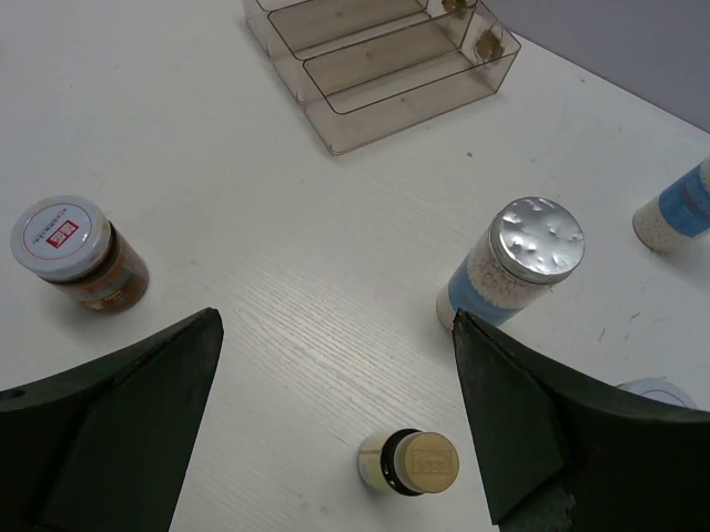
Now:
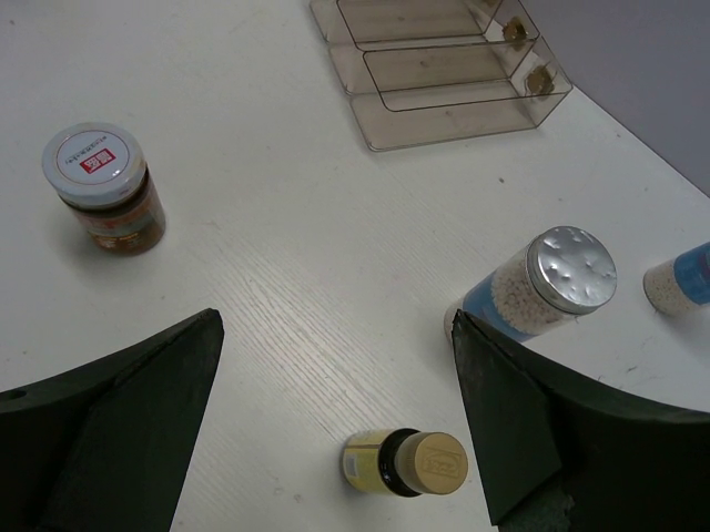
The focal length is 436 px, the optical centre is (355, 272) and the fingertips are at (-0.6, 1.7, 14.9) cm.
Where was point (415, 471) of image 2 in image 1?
[407, 474]
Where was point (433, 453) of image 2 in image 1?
[422, 455]
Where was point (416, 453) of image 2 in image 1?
[406, 457]
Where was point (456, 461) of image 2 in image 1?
[447, 458]
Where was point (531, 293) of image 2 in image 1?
[503, 271]
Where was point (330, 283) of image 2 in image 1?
[316, 295]
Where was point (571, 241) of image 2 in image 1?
[531, 211]
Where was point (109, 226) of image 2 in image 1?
[90, 291]
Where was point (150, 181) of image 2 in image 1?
[119, 239]
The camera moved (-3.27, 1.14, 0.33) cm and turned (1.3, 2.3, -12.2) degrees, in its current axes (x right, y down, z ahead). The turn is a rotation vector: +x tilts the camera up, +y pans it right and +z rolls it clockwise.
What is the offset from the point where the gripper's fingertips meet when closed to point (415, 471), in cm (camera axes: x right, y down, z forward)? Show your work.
In image 1: (407, 474)
Lens distortion: small
With the camera's turn undone = (407, 474) rotated by (-1.3, -2.3, 12.2) degrees = (345, 490)
Parallax in x = 345 − 415 = -70 px
Pixels from centre = 345 − 355 = -10 px
Depth = (focal length × move right − pixels from centre × move ahead) / parallax = (436 × (-3.27) − (-10) × 0.33) / (-70) = (-1425.72 − (-3.3)) / (-70) = -1422.42 / (-70) = 20.3 cm
Right of the camera = (x − centre x) × depth / focal length = (415 − 355) × 20.3 / 436 = 2.8 cm
Down from the camera = (y − centre y) × depth / focal length = (471 − 272) × 20.3 / 436 = 9.3 cm
From the fingertips = (right, down, depth) − fingertips = (2.8, 9.3, 20.3) − (-0.6, 1.7, 14.9) = (3.4, 7.6, 5.4) cm
Would closing now pinch that exact spot? no
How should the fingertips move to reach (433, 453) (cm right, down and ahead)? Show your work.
In image 1: (422, 455)
Lens distortion: small
With the camera's turn undone = (422, 455) rotated by (-1.3, -2.3, 12.2) degrees = (364, 474)
Parallax in x = 364 − 433 = -69 px
Pixels from centre = 364 − 355 = 9 px
Depth = (focal length × move right − pixels from centre × move ahead) / parallax = (436 × (-3.27) − 9 × 0.33) / (-69) = (-1425.72 − 2.97) / (-69) = -1428.69 / (-69) = 20.7 cm
Right of the camera = (x − centre x) × depth / focal length = (433 − 355) × 20.7 / 436 = 3.7 cm
Down from the camera = (y − centre y) × depth / focal length = (453 − 272) × 20.7 / 436 = 8.6 cm
From the fingertips = (right, down, depth) − fingertips = (3.7, 8.6, 20.7) − (-0.6, 1.7, 14.9) = (4.3, 6.9, 5.8) cm
Would closing now pinch that exact spot? no
